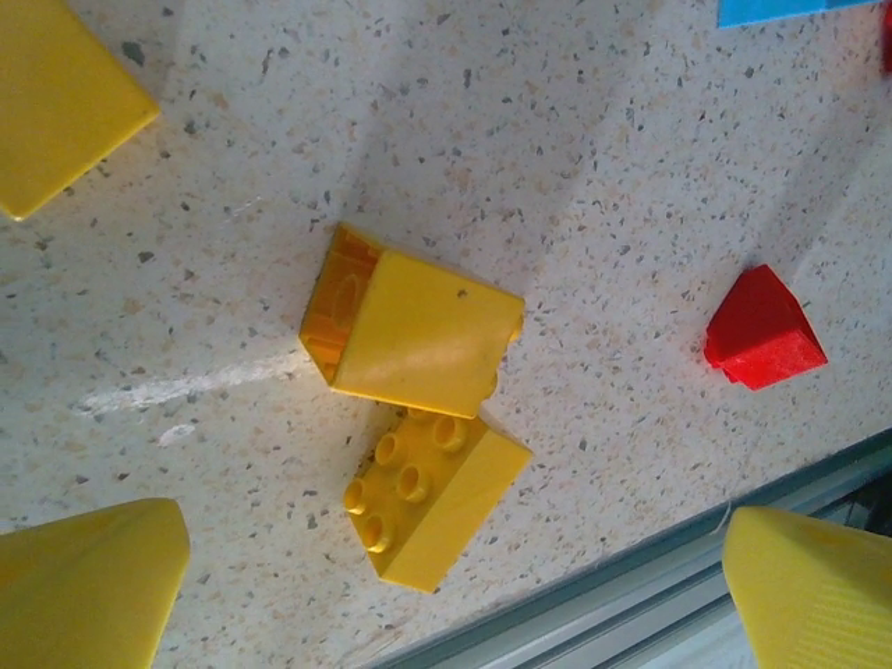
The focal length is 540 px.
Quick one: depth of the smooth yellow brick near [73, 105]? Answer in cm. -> 9.0 centimetres
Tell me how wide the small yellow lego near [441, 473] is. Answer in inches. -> 1.8 inches
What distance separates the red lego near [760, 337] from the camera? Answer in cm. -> 19.4 centimetres
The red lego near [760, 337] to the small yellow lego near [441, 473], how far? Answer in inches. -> 5.2 inches
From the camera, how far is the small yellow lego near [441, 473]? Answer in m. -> 0.137 metres
